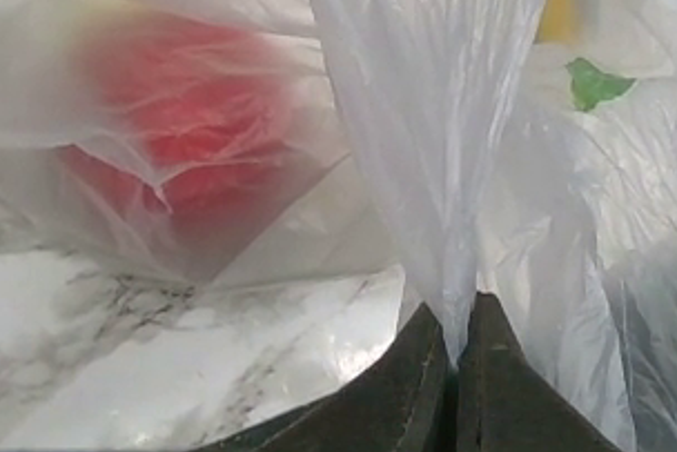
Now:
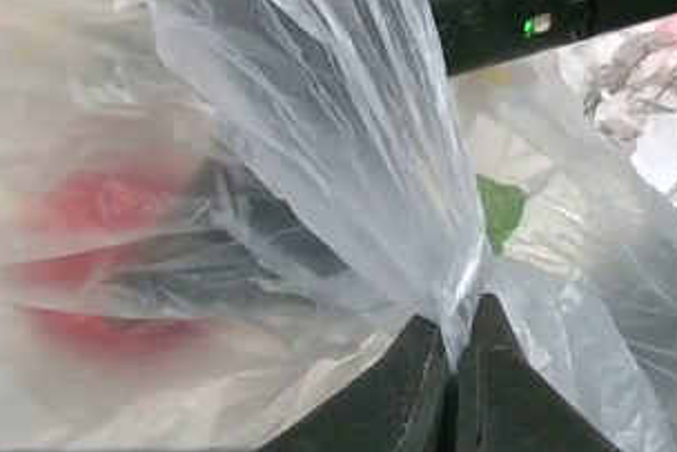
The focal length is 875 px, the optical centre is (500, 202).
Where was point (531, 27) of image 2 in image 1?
moved
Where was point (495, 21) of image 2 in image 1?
moved
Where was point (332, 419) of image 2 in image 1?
on the gripper
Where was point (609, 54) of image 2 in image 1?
out of view
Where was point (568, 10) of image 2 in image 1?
moved
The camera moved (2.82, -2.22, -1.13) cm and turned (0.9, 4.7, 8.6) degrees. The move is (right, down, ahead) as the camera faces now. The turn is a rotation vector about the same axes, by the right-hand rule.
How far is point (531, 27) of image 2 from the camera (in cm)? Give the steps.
In image 1: it moved, so can't triangulate
Estimated depth ≈ 23.5 cm
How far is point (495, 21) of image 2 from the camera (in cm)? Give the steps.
In image 1: it moved, so can't triangulate
Estimated depth ≈ 22.9 cm
